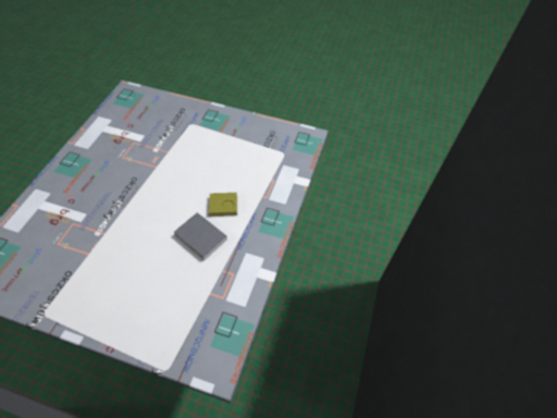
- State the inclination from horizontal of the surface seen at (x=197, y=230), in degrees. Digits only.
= 0
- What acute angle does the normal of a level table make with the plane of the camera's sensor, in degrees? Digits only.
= 55
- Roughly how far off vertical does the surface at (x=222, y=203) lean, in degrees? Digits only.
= 84
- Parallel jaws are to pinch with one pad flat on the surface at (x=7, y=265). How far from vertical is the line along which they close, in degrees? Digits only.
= 0
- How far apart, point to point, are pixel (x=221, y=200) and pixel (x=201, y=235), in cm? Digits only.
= 10.7
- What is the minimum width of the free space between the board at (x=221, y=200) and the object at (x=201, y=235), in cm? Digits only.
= 1.7
